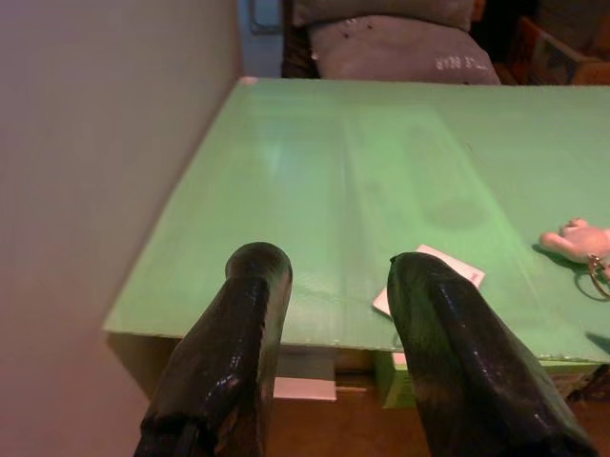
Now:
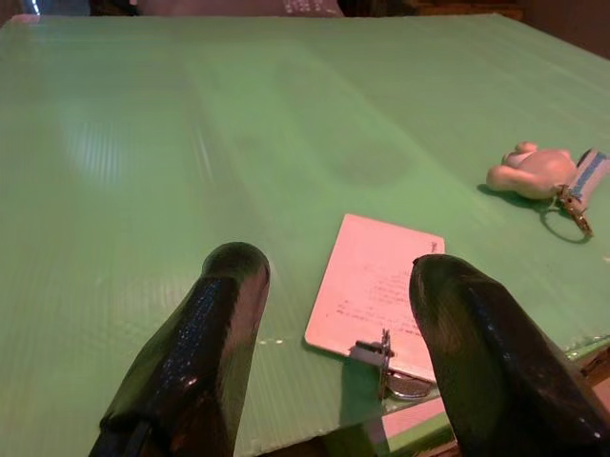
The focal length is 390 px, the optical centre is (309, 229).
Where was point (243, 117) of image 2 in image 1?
[373, 167]
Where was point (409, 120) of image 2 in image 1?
[499, 186]
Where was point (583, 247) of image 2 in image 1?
[603, 304]
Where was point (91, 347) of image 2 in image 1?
hidden
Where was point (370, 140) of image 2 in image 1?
[460, 197]
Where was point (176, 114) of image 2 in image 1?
[330, 159]
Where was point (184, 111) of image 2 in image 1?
[335, 158]
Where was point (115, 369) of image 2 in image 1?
hidden
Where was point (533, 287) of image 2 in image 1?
[539, 317]
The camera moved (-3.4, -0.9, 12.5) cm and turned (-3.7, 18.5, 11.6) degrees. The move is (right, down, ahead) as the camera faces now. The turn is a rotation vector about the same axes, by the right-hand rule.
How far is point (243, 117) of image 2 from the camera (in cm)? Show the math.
Match in image 1: (373, 167)
Lens distortion: small
With the camera's turn undone = (373, 167) rotated by (3.7, -18.5, -11.6) degrees = (230, 142)
Parallax in y = 142 - 117 = 25 px
Pixels from centre = 142 - 229 = -87 px
Depth = (focal length * move down - pixels from centre * move ahead) / parallax = (390 * (-0.9) - (-87) * 12.5) / 25 = (-351 - (-1087.5)) / 25 = 736.5 / 25 = 29.5 cm
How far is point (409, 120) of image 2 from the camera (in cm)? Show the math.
Match in image 1: (499, 186)
Lens distortion: small
With the camera's turn undone = (499, 186) rotated by (3.7, -18.5, -11.6) degrees = (349, 143)
Parallax in x = 349 - 409 = -60 px
Pixels from centre = 349 - 309 = 40 px
Depth = (focal length * move right - pixels from centre * move ahead) / parallax = (390 * (-3.4) - 40 * 12.5) / (-60) = (-1326 - 500) / (-60) = -1826 / (-60) = 30.4 cm
